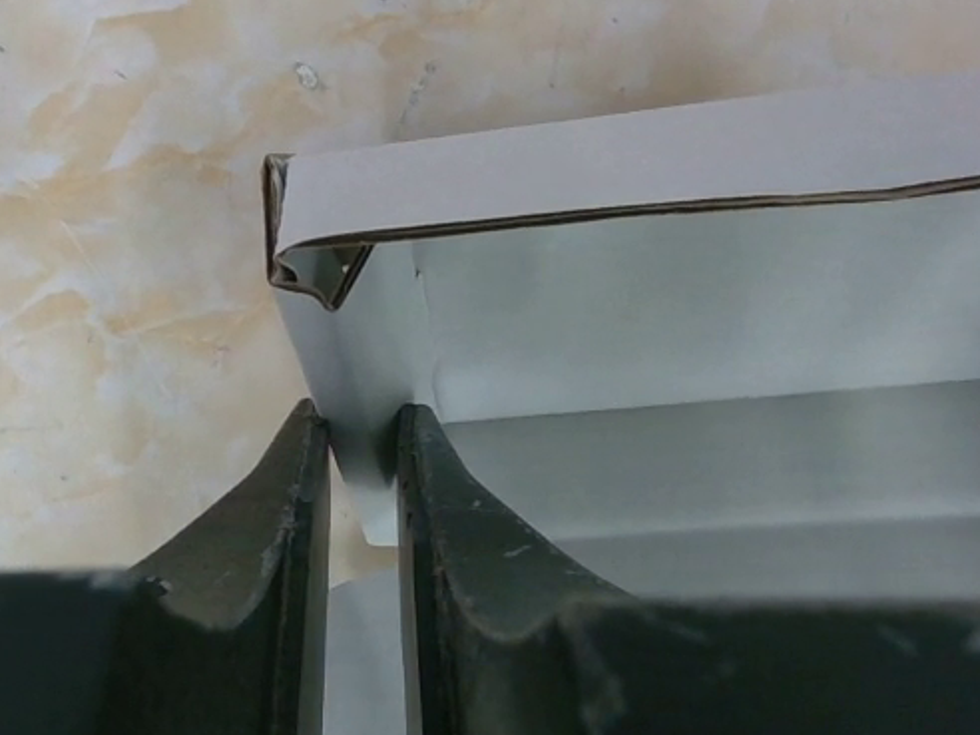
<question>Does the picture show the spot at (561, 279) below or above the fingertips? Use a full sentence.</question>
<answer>The spot at (561, 279) appears above the fingertips in the picture.</answer>
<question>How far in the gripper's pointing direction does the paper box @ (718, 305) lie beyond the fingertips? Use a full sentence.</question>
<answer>The gripper's remaining advance to be level with the paper box is 2.0 cm.</answer>
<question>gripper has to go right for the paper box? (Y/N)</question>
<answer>Y</answer>
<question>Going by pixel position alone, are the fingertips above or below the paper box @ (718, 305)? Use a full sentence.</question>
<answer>The fingertips appear below the paper box @ (718, 305) in the image.</answer>
